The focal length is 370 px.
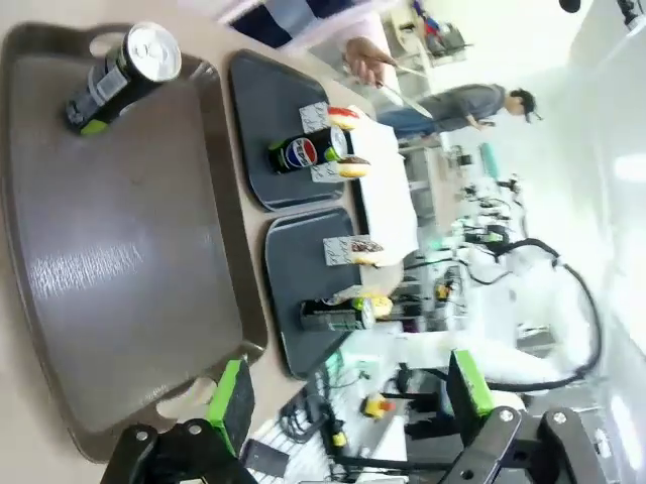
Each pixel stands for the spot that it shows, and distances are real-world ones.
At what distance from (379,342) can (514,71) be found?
388.9 centimetres

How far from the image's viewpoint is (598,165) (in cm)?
302.2

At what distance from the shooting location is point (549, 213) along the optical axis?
3775 millimetres

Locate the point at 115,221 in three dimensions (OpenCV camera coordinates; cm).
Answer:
(-19.6, -2.4, 30.8)

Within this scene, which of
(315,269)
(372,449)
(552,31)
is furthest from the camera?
(552,31)

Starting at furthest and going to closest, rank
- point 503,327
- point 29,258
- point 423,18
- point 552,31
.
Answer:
point 423,18 > point 552,31 > point 503,327 > point 29,258

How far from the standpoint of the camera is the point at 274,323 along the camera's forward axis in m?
0.524

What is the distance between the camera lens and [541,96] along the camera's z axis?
343.7 centimetres

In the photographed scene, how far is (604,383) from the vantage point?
336.9 cm

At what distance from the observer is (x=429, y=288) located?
102.30 inches

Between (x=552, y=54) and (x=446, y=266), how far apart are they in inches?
110.05

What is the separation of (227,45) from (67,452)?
553mm

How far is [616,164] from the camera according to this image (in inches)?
102.30

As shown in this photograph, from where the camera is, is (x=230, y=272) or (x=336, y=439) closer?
(x=230, y=272)

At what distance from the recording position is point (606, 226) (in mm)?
3109

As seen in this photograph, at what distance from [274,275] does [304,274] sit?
0.091 metres

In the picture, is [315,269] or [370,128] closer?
[315,269]

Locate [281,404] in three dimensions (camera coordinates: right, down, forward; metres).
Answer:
(-0.062, 0.236, 0.511)

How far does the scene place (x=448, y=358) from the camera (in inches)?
38.43

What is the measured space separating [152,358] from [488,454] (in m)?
0.336

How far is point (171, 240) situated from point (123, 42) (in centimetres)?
21.6

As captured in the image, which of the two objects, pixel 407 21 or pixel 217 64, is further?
pixel 407 21

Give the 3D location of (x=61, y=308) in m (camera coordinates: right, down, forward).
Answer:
(-0.218, 0.051, 0.248)
